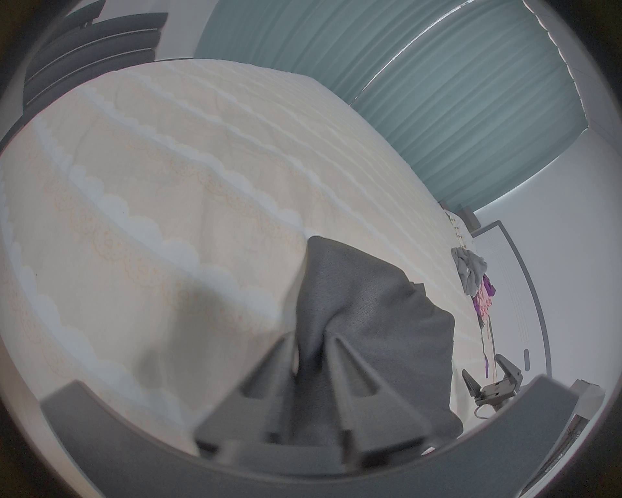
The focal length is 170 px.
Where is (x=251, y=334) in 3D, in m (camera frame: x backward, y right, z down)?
(-0.089, -0.034, 0.049)

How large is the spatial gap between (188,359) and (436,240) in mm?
643

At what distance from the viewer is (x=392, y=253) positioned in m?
0.234

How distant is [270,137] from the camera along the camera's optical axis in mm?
186

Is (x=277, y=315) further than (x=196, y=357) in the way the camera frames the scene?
Yes

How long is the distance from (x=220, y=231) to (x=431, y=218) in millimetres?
754

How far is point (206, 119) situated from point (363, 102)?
147.9 cm

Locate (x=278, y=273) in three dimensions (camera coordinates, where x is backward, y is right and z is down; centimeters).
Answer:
(-11.7, -2.3, 1.7)

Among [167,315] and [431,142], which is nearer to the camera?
[167,315]

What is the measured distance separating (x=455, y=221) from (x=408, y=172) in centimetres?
81.0

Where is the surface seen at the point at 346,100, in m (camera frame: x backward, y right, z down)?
(-1.064, 0.290, -1.200)

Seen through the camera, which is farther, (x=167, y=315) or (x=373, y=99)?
(x=373, y=99)

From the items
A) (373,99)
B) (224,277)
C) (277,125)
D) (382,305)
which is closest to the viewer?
(224,277)

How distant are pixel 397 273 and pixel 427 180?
5.734ft

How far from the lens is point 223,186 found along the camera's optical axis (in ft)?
0.394

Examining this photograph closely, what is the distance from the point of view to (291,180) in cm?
17.0

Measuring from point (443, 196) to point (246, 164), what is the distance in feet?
6.569

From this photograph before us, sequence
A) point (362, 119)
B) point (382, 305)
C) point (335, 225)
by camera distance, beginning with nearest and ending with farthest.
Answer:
point (382, 305), point (335, 225), point (362, 119)

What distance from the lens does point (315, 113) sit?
34.8 centimetres

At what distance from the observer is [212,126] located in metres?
0.138

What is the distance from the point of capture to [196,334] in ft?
0.237

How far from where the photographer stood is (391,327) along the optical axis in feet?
0.465

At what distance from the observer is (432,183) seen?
138.1 cm
